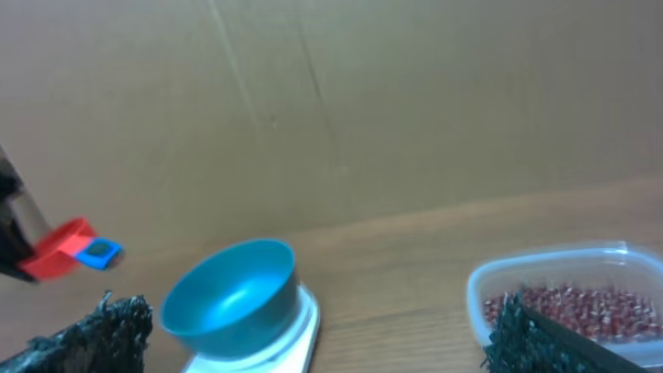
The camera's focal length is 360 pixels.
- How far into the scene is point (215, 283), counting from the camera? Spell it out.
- forty-nine centimetres
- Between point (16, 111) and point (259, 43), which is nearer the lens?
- point (259, 43)
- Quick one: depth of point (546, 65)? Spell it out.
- fifty-three centimetres
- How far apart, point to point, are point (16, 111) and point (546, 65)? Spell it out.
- one hundred two centimetres
